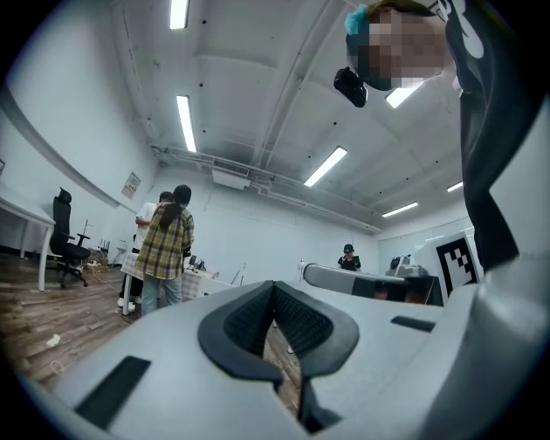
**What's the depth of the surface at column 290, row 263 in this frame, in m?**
3.52 meters.

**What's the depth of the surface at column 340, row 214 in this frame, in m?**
3.77 meters.

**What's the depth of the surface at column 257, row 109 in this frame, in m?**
1.92 meters.

